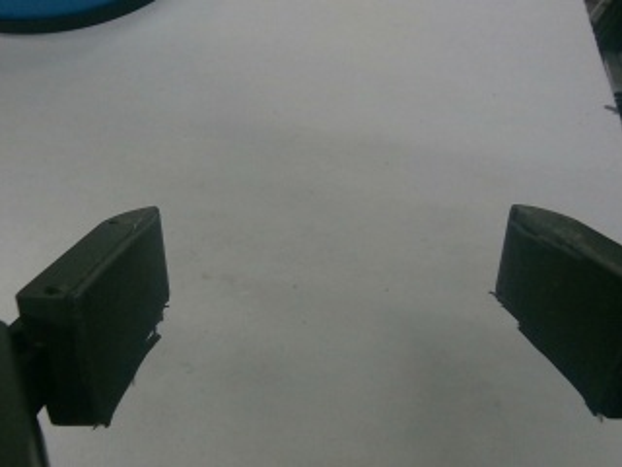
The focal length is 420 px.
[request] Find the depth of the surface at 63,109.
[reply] around 6.3 inches
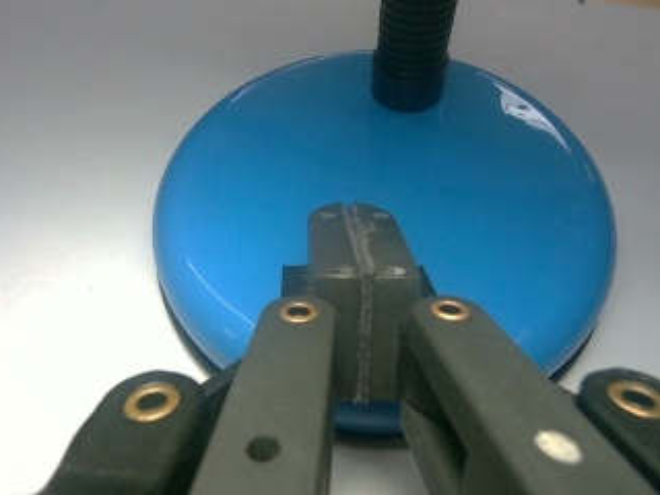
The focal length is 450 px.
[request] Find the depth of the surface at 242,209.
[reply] around 5.1 inches
